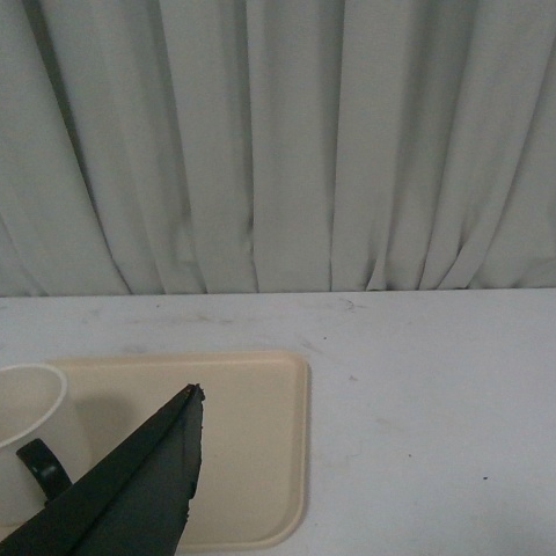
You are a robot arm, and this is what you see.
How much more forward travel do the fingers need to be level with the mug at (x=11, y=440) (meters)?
About 0.138m

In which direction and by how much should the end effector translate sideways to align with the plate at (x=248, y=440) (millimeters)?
88mm to the left

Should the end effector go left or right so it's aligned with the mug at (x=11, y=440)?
Left

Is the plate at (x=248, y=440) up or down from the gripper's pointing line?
Down

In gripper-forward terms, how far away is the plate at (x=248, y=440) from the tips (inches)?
About 8.5in

